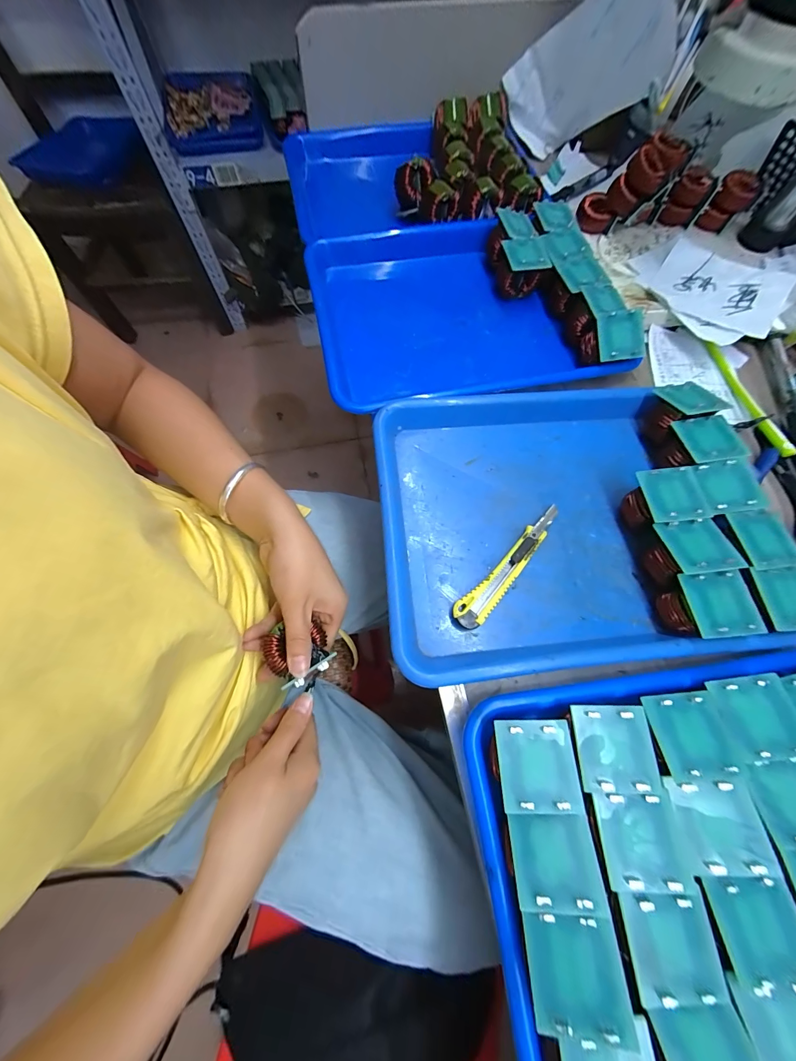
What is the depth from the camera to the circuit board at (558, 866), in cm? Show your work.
Edge pixels: (558, 814), (558, 914)
True span across the view ≈ 5.4 cm
Apparent span = 914 - 814 = 100 px
Focal length ≈ 340 px
Distance from the camera = focal length · true span / apparent span = 340 · 5.4 / 100 = 18.4 cm
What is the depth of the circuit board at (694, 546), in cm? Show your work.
Edge pixels: (653, 524), (747, 565)
True span across the view ≈ 8.0 cm
Apparent span = √((747 - 653)² + (565 - 524)²) = 103 px
Distance from the camera = focal length · true span / apparent span = 340 · 8.0 / 103 = 26.4 cm
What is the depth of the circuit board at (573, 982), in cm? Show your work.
Edge pixels: (523, 912), (637, 1051)
True span across the view ≈ 8.9 cm
Apparent span = √((637 - 523)² + (1051 - 912)²) = 180 px
Distance from the camera = focal length · true span / apparent span = 340 · 8.9 / 180 = 16.8 cm
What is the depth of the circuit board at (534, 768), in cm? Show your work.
Edge pixels: (539, 720), (539, 814)
True span across the view ≈ 5.7 cm
Apparent span = 814 - 720 = 94 px
Distance from the camera = focal length · true span / apparent span = 340 · 5.7 / 94 = 20.6 cm
